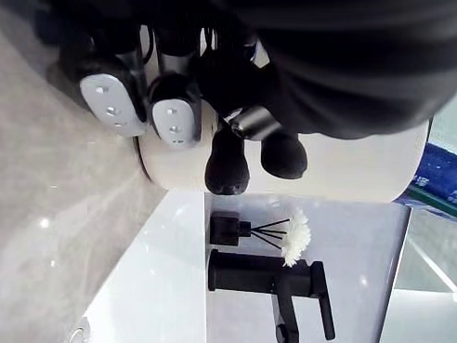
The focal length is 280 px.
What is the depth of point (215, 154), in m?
0.103
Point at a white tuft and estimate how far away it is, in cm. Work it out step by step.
Location: (292, 242)
Edge pixels: (285, 234), (309, 243)
Apparent size = √((309 - 285)² + (243 - 234)²) = 26 px
Physical size ≈ 3.3 cm
Distance = focal length · physical size / apparent size = 280 · 3.3 / 26 = 35.5 cm
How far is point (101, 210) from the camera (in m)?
0.113
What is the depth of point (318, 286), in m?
0.379
